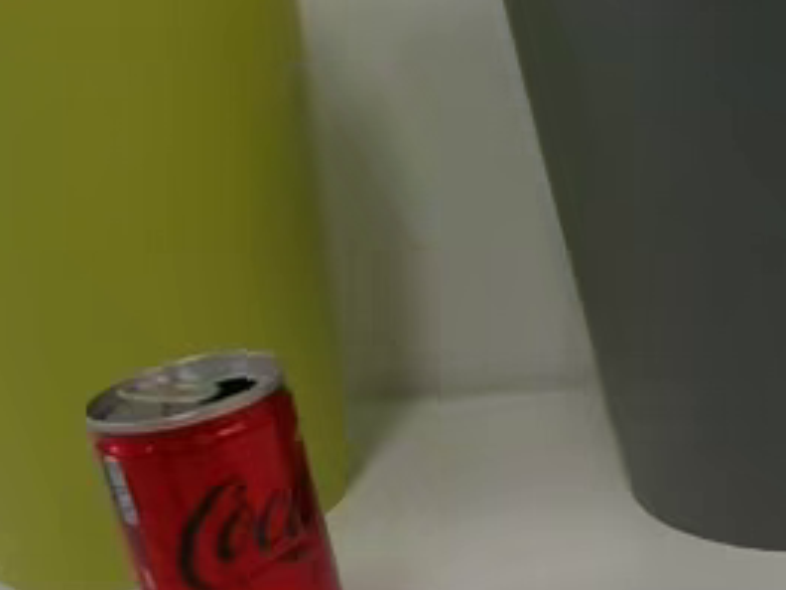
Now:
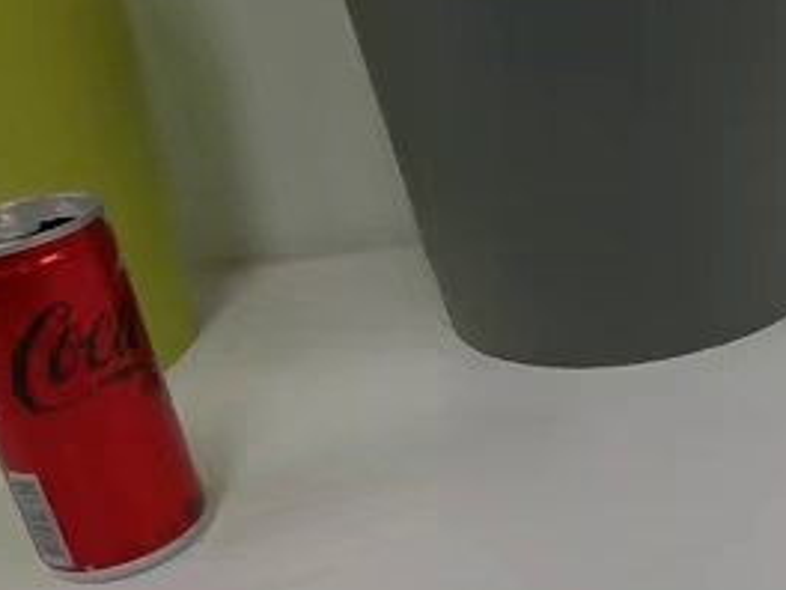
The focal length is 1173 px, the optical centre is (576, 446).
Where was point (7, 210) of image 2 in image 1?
[185, 366]
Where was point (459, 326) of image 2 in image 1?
[640, 492]
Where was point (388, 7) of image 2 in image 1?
[589, 163]
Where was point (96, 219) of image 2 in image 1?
[278, 387]
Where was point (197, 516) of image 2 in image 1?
out of view
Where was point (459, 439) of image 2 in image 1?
out of view
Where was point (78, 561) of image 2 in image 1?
out of view
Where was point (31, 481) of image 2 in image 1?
out of view
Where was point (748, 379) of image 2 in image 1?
out of view
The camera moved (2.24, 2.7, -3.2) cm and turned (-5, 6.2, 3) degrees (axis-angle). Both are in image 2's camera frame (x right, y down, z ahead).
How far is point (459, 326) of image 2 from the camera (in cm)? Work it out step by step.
Same point in image 1: (640, 492)
Lens distortion: small
Corrected for the turn = (640, 492) rotated by (5, -6.2, -3) degrees = (513, 389)
Parallax in y = 389 - 326 = 63 px
Pixels from centre = 389 - 446 = -57 px
Depth = (focal length * move down - pixels from centre * move ahead) / parallax = (1173 * 2.7 - (-57) * (-3.2)) / 63 = (3167.1 - 182.4) / 63 = 2984.7 / 63 = 47.4 cm
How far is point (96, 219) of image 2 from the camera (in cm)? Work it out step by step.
Same point in image 1: (278, 387)
Lens distortion: small
Corrected for the turn = (278, 387) rotated by (5, -6.2, -3) degrees = (130, 300)
Parallax in y = 300 - 219 = 81 px
Pixels from centre = 300 - 446 = -146 px
Depth = (focal length * move down - pixels from centre * move ahead) / parallax = (1173 * 2.7 - (-146) * (-3.2)) / 81 = (3167.1 - 467.2) / 81 = 2699.9 / 81 = 33.3 cm
